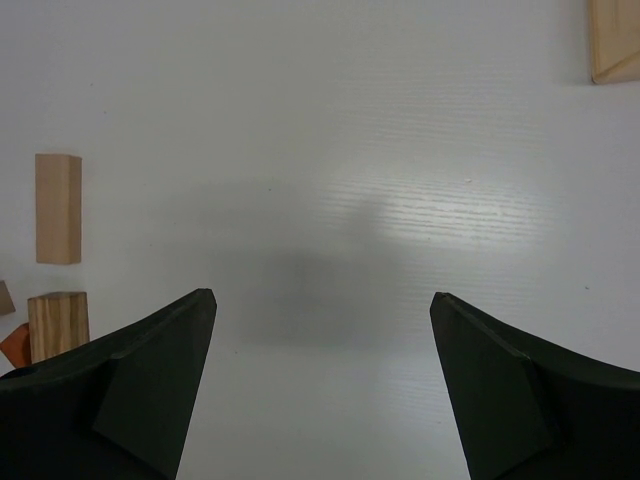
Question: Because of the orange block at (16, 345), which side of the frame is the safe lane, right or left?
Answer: Right

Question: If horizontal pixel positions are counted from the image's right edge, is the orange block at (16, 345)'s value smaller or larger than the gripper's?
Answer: Larger

